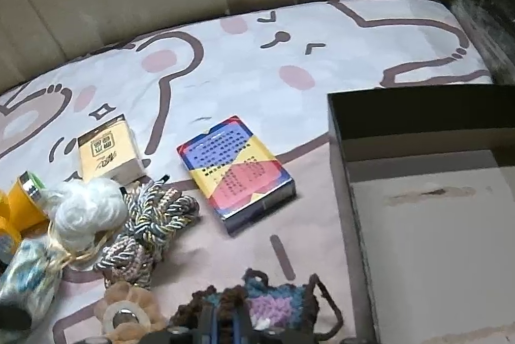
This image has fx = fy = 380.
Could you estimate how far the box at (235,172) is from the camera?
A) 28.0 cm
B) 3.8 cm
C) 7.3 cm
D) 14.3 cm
A
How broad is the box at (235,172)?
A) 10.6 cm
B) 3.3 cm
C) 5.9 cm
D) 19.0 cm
C
